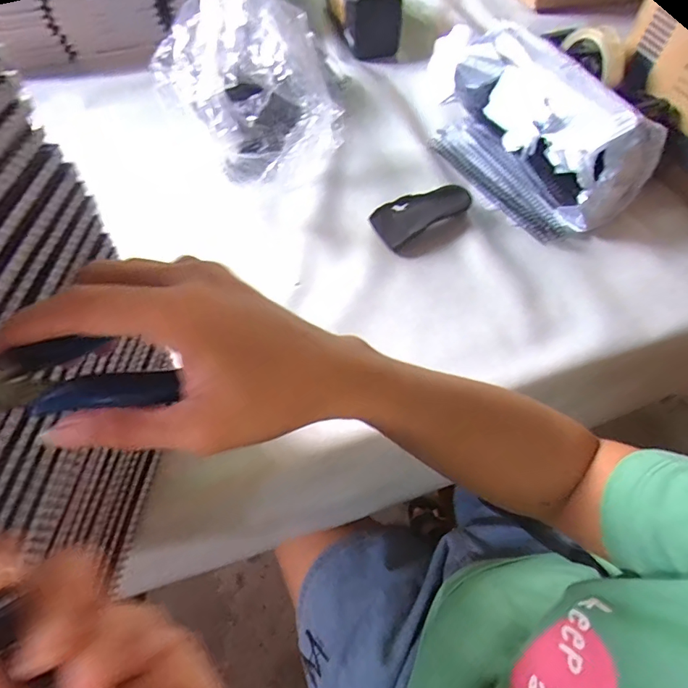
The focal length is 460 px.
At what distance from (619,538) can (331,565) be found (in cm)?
32.5

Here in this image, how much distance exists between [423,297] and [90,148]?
1.911ft

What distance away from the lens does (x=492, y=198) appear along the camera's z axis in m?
0.56

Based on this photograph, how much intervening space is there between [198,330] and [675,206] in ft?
2.04

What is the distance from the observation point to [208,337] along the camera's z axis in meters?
0.17

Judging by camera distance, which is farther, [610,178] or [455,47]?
[455,47]

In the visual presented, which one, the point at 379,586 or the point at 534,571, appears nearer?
the point at 534,571

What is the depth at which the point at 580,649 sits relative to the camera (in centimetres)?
23.7

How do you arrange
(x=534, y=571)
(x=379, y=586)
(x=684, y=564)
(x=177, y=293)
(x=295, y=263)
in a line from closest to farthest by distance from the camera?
1. (x=177, y=293)
2. (x=684, y=564)
3. (x=534, y=571)
4. (x=379, y=586)
5. (x=295, y=263)

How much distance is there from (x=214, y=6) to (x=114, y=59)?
39.8 cm

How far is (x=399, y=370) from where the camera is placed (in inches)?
8.67

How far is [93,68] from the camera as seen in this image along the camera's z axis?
0.74m

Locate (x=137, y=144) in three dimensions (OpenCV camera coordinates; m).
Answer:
(-0.317, -0.306, 0.709)

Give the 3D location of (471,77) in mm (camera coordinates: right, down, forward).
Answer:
(164, -343, 595)

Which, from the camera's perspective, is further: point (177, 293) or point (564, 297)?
point (564, 297)

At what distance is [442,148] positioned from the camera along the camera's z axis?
0.62 meters

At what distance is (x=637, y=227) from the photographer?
1.829 ft

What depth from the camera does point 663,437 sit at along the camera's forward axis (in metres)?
1.38

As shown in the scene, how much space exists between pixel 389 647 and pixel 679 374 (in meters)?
0.46

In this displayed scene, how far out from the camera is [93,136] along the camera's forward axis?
0.70 m

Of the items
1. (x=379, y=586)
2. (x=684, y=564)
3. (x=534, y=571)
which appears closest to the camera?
(x=684, y=564)

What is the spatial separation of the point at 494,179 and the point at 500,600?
460 mm

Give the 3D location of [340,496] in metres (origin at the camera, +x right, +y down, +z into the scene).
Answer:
(-0.004, 0.147, 0.445)
